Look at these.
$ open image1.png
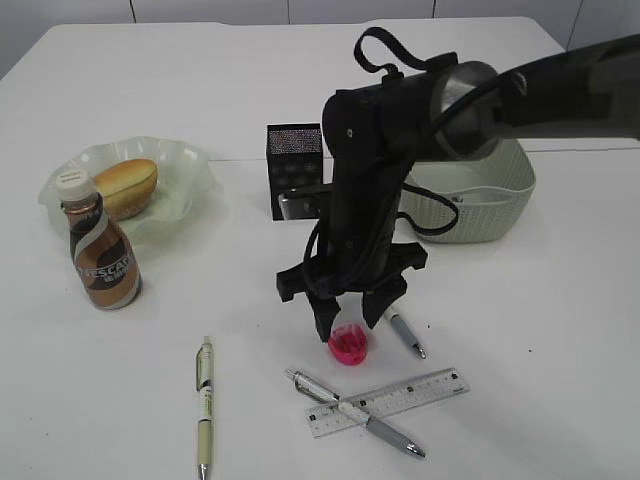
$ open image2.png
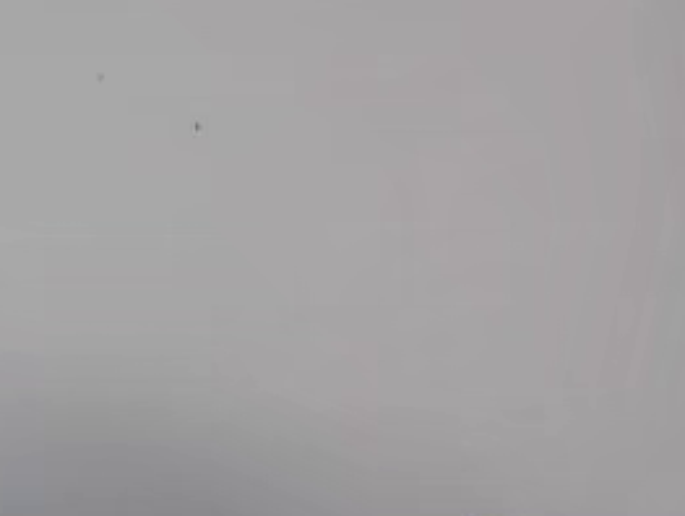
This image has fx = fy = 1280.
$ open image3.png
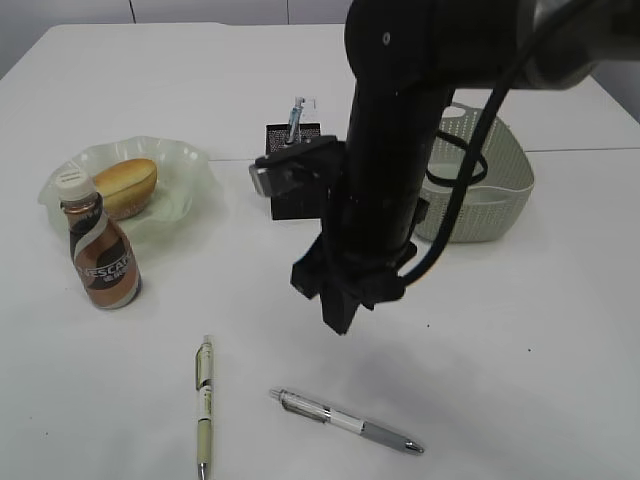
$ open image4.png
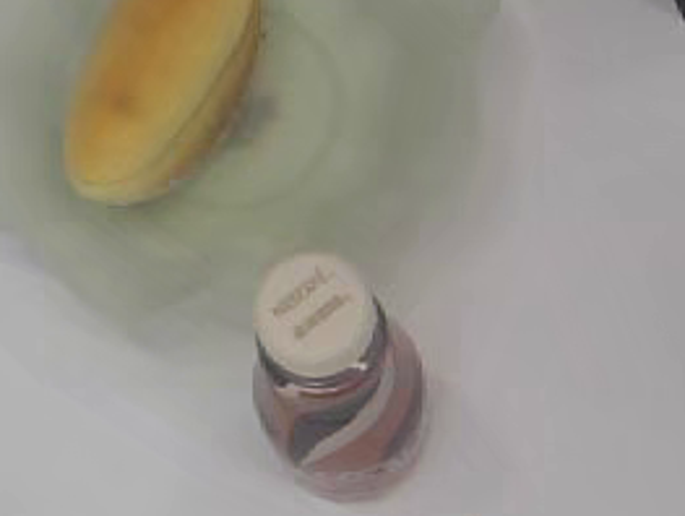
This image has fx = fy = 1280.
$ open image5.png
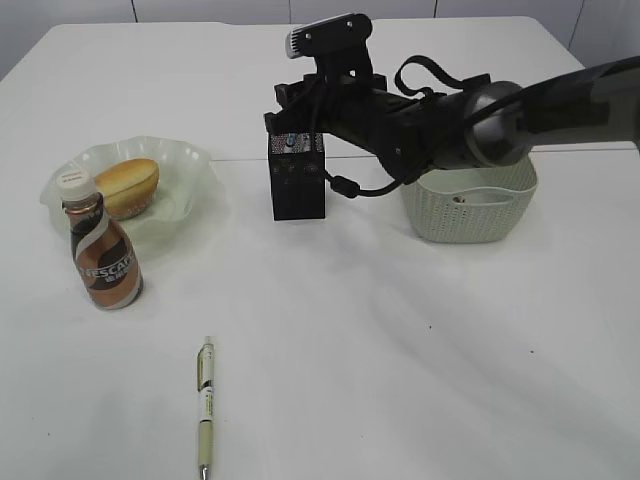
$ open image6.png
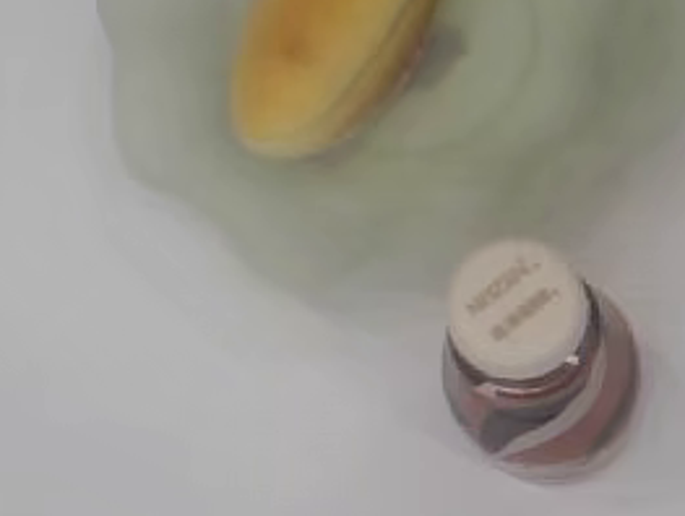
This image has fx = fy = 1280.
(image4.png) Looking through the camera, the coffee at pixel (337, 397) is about 0.365 meters away.
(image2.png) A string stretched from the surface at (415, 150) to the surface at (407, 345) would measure 0.047 meters.
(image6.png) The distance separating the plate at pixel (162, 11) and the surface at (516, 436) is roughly 0.219 meters.
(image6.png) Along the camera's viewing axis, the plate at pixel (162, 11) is 0.481 meters out.
